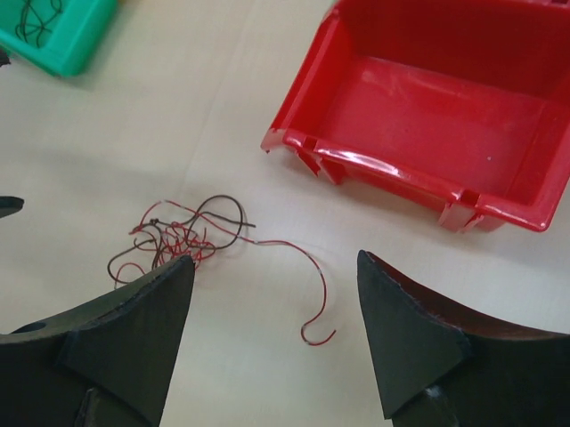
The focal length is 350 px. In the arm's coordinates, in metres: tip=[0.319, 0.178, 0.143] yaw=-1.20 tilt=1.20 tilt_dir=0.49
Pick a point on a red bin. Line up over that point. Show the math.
Red bin: pixel (434, 101)
Where the gripper would land: (331, 288)
Offset right in the picture ≈ 0.087 m
Offset up in the picture ≈ 0.130 m
Picture right, in the arm's axes = (cos(yaw), sin(yaw)) = (cos(-1.20), sin(-1.20)) = (0.362, -0.932)
Picture up, in the arm's axes = (-sin(yaw), cos(yaw)) = (0.932, 0.362)
Move = offset right × picture right + offset up × picture up = 0.087 × (0.362, -0.932) + 0.130 × (0.932, 0.362) = (0.153, -0.034) m
Target = tip + move = (0.319, 0.178) + (0.153, -0.034) = (0.472, 0.144) m
Distance to move = √(0.153² + (-0.034)²) = 0.157 m
Lined up to begin with (within 0.02 m)? 0.157 ≥ 0.02, so no
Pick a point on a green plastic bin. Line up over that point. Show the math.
Green plastic bin: pixel (54, 33)
Where the gripper would land: (331, 288)
Offset right in the picture ≈ -0.253 m
Offset up in the picture ≈ 0.255 m
Picture right, in the arm's axes = (cos(yaw), sin(yaw)) = (cos(-1.20), sin(-1.20)) = (0.362, -0.932)
Picture up, in the arm's axes = (-sin(yaw), cos(yaw)) = (0.932, 0.362)
Move = offset right × picture right + offset up × picture up = -0.253 × (0.362, -0.932) + 0.255 × (0.932, 0.362) = (0.146, 0.328) m
Target = tip + move = (0.319, 0.178) + (0.146, 0.328) = (0.465, 0.506) m
Distance to move = √(0.146² + 0.328²) = 0.359 m
Lined up to begin with (within 0.02 m)? 0.359 ≥ 0.02, so no
